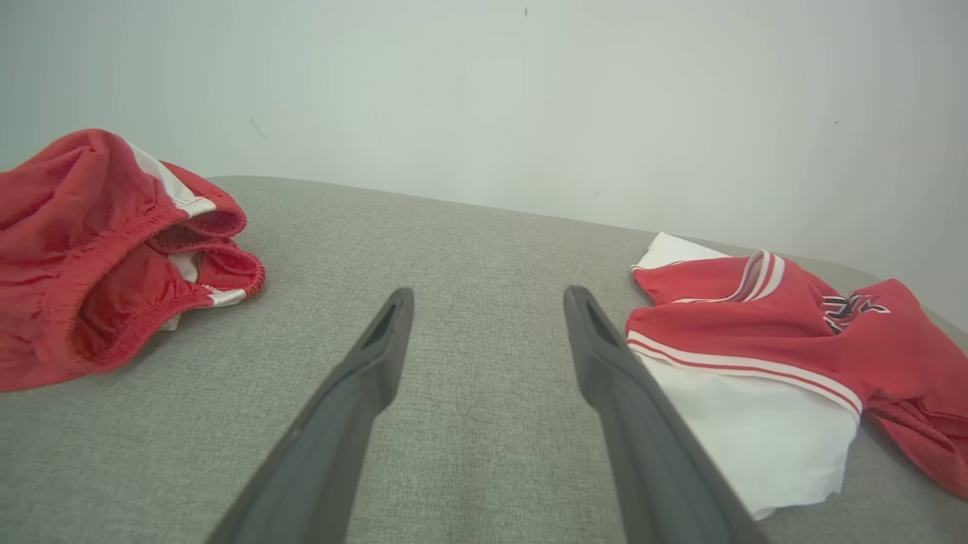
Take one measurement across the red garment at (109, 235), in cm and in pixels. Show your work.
True size ≈ 12.5 cm
Endpoints: (85, 131), (136, 351)
Size in pixels = √((136 - 85)² + (351 - 131)²) = 226 px
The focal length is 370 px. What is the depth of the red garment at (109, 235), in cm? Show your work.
Depth = focal length · true size / size in pixels = 370 · 12.5 / 226 = 20.5 cm
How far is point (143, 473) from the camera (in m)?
0.168
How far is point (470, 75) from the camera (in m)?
0.576
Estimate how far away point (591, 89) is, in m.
0.589
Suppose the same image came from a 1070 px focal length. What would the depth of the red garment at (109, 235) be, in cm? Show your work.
Depth = focal length · true size / size in pixels = 1070 · 12.5 / 226 = 59.2 cm
